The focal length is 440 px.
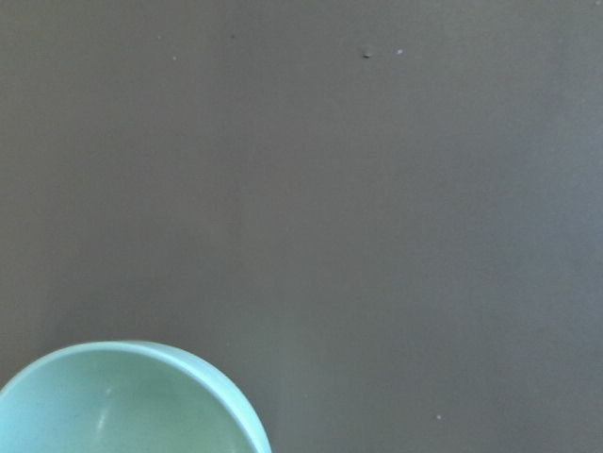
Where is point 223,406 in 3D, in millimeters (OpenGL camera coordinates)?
(-36, -82, -198)

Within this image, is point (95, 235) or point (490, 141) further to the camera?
point (95, 235)

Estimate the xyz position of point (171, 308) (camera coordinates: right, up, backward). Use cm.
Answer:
(-6.9, -4.4, -23.1)

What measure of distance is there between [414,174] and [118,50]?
0.173 metres

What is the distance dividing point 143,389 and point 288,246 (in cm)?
10.4

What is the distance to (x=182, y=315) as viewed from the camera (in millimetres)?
231

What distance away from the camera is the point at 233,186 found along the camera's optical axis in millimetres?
228

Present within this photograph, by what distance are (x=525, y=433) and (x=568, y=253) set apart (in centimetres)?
8.7

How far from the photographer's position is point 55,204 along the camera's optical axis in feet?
0.796

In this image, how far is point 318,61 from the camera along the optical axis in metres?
0.223

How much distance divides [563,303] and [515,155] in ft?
0.240

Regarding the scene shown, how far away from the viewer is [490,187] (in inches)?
8.25

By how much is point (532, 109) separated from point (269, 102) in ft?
0.422

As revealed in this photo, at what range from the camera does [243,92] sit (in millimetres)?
229

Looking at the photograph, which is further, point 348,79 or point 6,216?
point 6,216

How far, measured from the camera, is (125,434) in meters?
0.225

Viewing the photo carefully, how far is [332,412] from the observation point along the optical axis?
0.715ft

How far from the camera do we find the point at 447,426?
0.688 feet

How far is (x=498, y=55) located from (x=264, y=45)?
0.117m

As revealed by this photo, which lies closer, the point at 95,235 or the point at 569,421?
the point at 569,421

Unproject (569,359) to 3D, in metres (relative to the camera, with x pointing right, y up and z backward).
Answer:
(0.125, -0.062, -0.203)
